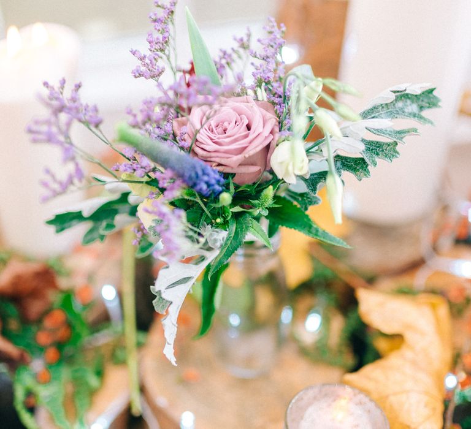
> Width of the pink rose @ 233,135 please.
About 5.5 cm
> Please tell me the depth of the purple flower sprig @ 61,133 as seen from the camera.
About 34.3 cm
